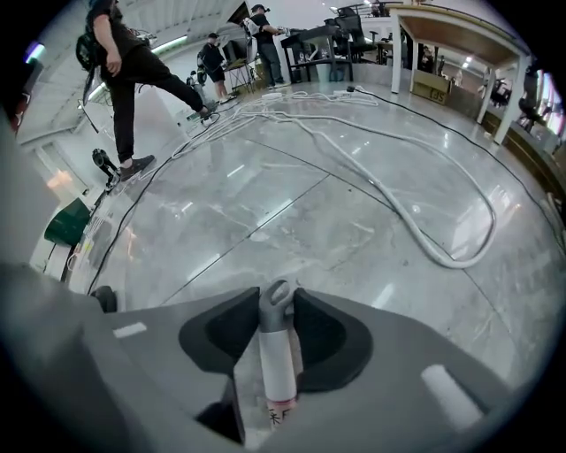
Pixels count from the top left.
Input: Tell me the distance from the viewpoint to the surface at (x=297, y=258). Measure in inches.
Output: 5.2 inches
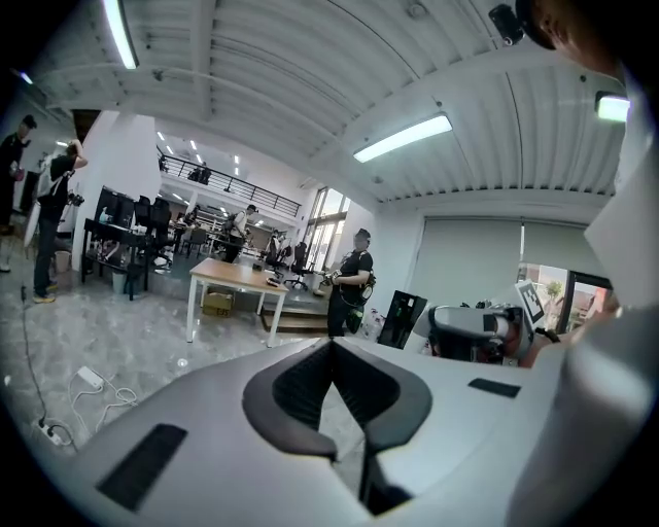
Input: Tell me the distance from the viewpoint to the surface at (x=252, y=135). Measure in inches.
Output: 72.7 inches
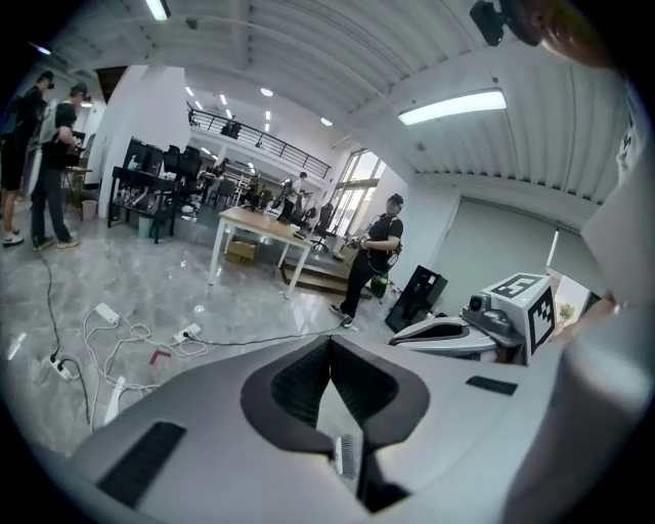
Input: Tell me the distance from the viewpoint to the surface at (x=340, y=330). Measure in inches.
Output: 68.2 inches
